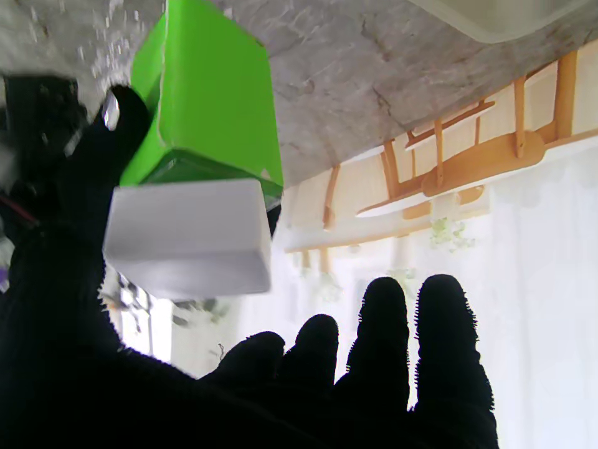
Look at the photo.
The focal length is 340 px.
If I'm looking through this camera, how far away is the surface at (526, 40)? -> 35.7 centimeters
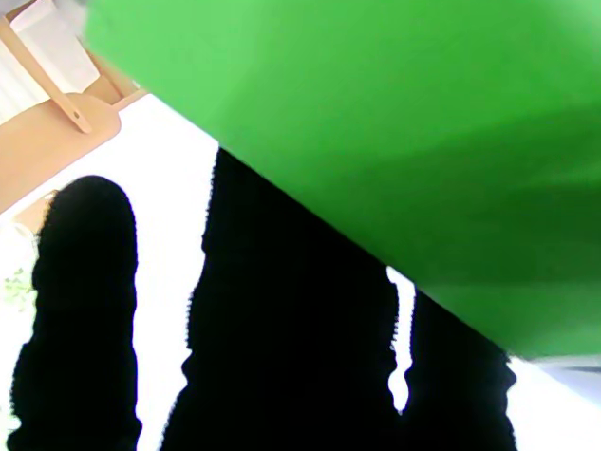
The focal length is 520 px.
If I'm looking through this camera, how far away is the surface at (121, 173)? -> 43.3 centimeters
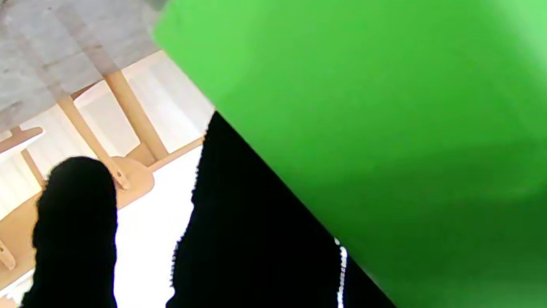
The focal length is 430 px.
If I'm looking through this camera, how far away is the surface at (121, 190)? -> 41.8 centimeters
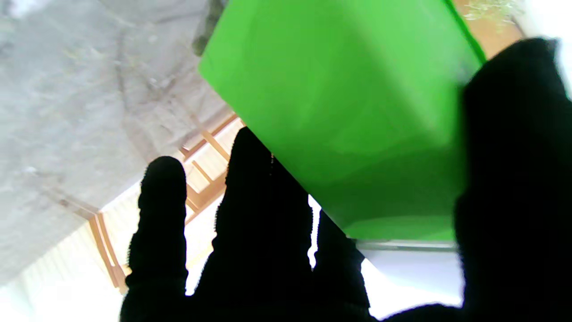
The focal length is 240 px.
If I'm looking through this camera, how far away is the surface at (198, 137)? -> 45.1 centimeters
